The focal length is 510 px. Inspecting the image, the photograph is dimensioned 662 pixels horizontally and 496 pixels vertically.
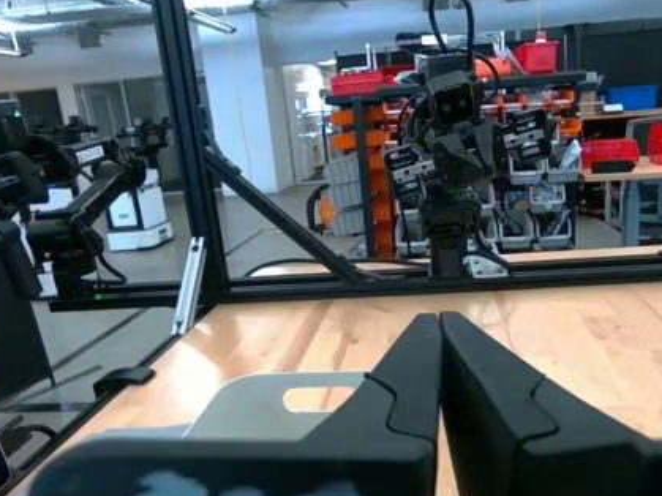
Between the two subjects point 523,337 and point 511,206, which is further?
point 511,206

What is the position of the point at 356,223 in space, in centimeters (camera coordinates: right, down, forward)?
(14.3, -13.1, 274.6)

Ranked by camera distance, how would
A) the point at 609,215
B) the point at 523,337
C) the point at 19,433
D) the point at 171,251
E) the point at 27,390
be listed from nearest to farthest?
the point at 19,433
the point at 523,337
the point at 27,390
the point at 609,215
the point at 171,251

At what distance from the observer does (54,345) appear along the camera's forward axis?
9.123 ft

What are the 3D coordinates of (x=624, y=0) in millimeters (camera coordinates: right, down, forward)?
(2308, -1949, 3751)

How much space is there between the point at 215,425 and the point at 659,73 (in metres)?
4.076

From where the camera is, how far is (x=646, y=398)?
1.382 feet

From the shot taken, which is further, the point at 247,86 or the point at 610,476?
the point at 247,86

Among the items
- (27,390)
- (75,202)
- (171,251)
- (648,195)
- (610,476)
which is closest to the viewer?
(610,476)

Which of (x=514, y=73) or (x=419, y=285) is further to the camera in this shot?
(x=514, y=73)

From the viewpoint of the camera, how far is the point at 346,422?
0.061 meters

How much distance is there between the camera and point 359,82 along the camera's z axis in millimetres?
2423

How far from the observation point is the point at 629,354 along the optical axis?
496mm

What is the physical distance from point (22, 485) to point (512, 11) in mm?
4557

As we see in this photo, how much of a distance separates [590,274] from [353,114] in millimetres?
1940

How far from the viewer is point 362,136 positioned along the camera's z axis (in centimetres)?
244.4

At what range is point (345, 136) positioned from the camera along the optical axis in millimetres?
2564

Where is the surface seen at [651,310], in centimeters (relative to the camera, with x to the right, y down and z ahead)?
(39.7, 7.8, 59.1)

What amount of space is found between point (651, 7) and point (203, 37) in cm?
390.2

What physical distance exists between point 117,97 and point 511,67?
153.78 inches

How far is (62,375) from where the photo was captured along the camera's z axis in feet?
8.120

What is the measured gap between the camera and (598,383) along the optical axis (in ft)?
1.490

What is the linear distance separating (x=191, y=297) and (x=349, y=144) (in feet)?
6.392
